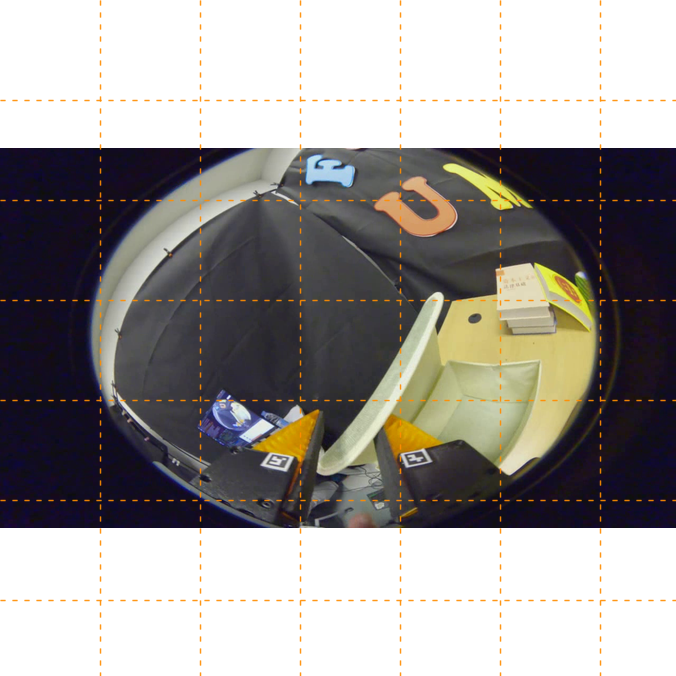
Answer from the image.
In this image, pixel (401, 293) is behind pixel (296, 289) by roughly 5.9 inches.
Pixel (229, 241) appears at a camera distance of 25.4 inches.
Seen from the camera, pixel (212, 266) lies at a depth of 25.4 inches.
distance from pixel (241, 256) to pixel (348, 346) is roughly 33.0 inches
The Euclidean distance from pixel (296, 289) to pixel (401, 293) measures 23.6 inches.
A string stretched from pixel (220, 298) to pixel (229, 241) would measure 16.7 inches.
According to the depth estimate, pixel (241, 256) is 27.2 inches from the camera.
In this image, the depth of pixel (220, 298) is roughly 27.3 inches.
